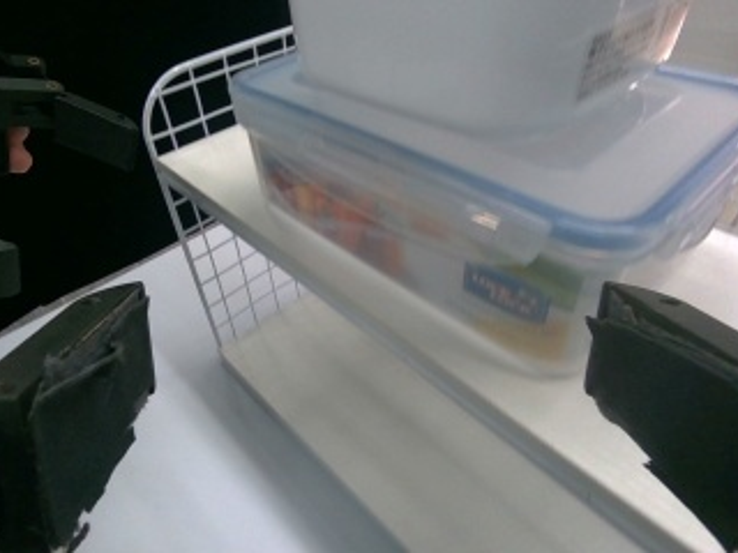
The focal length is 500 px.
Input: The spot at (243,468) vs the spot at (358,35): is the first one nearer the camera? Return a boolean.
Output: False
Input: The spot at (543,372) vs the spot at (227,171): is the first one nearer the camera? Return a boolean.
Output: True
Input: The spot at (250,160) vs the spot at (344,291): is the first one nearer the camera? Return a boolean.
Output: False
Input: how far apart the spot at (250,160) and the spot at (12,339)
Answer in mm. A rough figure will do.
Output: 360 mm
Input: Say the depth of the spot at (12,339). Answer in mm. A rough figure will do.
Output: 480 mm
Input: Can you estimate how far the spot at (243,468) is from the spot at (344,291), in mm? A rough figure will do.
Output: 223 mm
